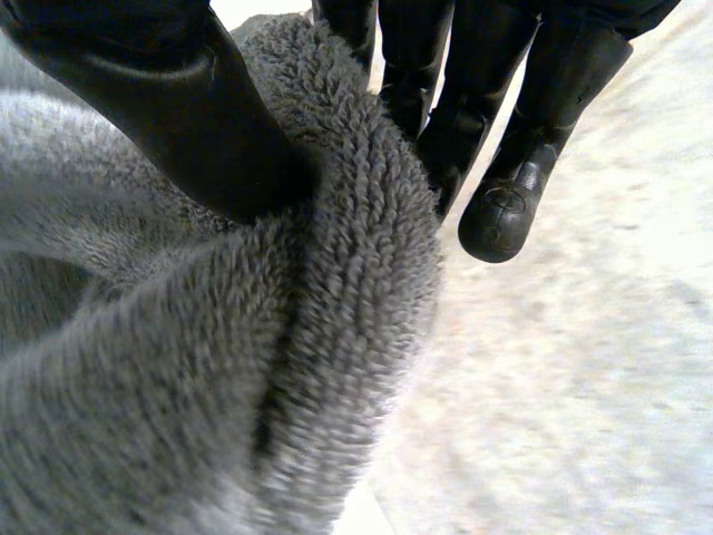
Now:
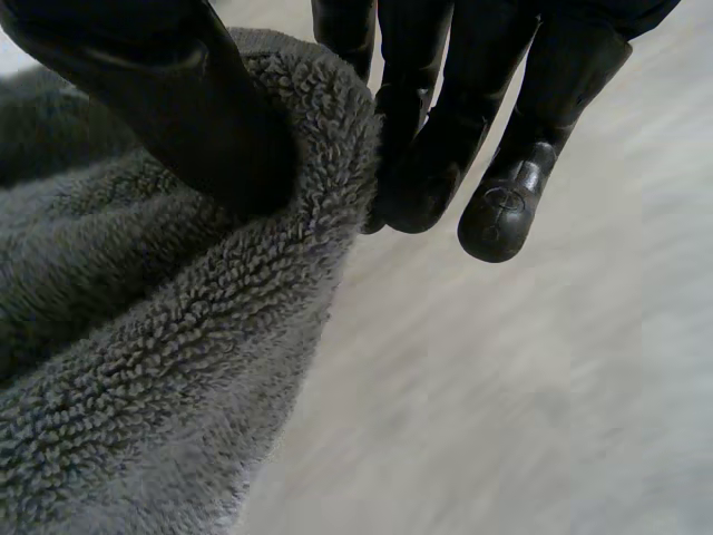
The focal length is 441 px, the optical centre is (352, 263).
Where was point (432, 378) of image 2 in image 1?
[559, 281]
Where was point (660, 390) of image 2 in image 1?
out of view
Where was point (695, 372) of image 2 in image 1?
out of view
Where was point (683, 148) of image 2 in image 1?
out of view
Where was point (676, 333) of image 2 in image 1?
out of view
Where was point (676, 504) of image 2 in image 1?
out of view
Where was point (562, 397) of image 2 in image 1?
[688, 294]
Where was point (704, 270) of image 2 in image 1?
out of view
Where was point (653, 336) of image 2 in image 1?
out of view
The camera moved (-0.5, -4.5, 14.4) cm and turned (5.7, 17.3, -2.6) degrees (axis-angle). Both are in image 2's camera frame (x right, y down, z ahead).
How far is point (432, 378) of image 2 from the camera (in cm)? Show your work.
Same point in image 1: (559, 281)
Lens distortion: small
With the camera's turn undone = (559, 281) rotated by (-5.7, -17.3, 2.6) degrees = (412, 328)
Parallax in y = 328 - 378 = -50 px
Pixels from centre = 328 - 263 = 65 px
Depth = (focal length * move down - pixels from centre * move ahead) / parallax = (441 * (-4.5) - 65 * 14.4) / (-50) = (-1984.5 - 936) / (-50) = -2920.5 / (-50) = 58.4 cm
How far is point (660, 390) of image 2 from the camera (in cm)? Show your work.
Same point in image 1: out of view, so can't triangulate
Estimated depth: about 53.6 cm
